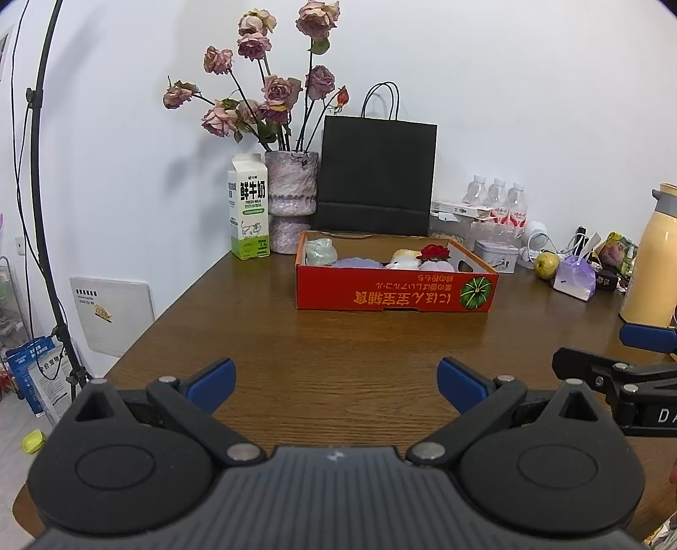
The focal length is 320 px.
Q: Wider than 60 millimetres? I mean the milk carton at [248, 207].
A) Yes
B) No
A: A
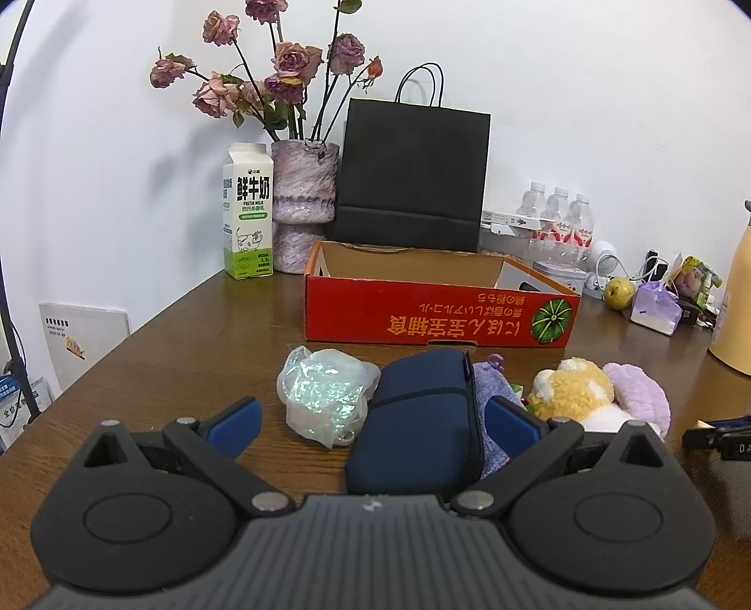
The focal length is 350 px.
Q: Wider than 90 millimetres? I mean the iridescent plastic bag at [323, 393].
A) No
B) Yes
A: A
